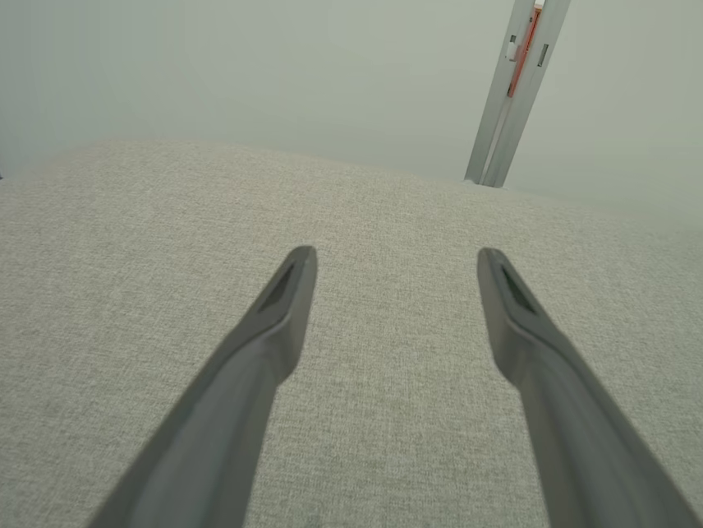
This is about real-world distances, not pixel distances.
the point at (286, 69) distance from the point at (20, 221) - 0.502 m.
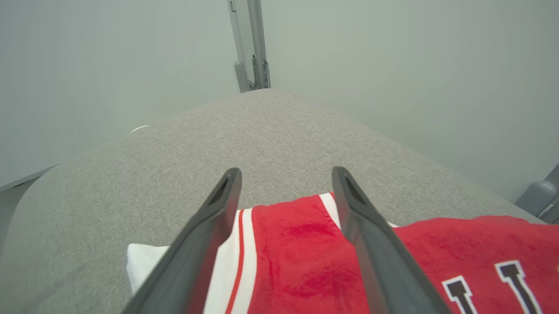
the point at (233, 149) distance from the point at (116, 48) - 0.736 m.
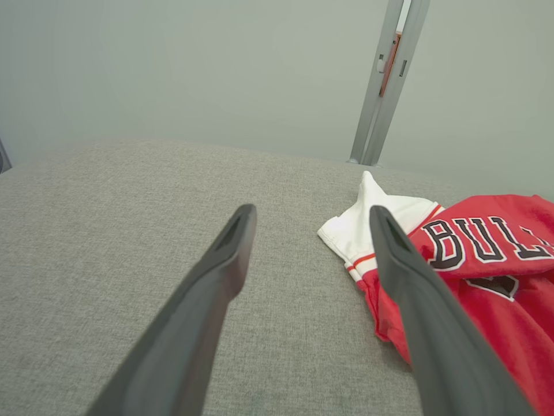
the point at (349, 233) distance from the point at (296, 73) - 0.508 m.
